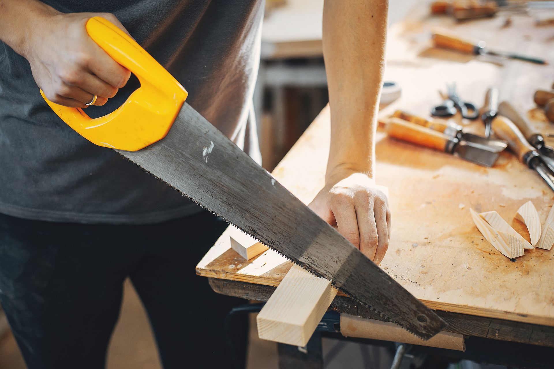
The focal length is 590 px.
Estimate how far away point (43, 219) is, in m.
0.771
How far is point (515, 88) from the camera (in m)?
1.116
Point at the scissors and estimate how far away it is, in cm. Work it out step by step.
Location: (455, 105)
Edge pixels: (434, 107), (478, 111)
Size in the image = sqrt((478 - 434)^2 + (111 - 107)^2) = 44 px
Real size: about 8.0 cm
Distance = focal length * real size / size in the image = 590 * 8.0 / 44 = 107.3 cm
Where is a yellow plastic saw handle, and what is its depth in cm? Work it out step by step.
Location: (138, 106)
Edge pixels: (122, 31), (132, 150)
Size in the image = sqrt((132 - 122)^2 + (150 - 31)^2) = 119 px
Real size: about 11.9 cm
Distance = focal length * real size / size in the image = 590 * 11.9 / 119 = 59.0 cm
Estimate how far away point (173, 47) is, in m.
0.706
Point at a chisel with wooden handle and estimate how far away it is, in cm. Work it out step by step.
Location: (474, 47)
Edge pixels: (432, 36), (545, 63)
Size in the image = sqrt((545 - 432)^2 + (63 - 36)^2) = 116 px
Real size: about 26.4 cm
Distance = focal length * real size / size in the image = 590 * 26.4 / 116 = 134.3 cm
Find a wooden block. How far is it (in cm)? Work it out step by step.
Location: (296, 306)
Edge pixels: (270, 339), (387, 187)
Size in the image = sqrt((387 - 270)^2 + (339 - 187)^2) = 192 px
Real size: about 19.0 cm
Distance = focal length * real size / size in the image = 590 * 19.0 / 192 = 58.4 cm
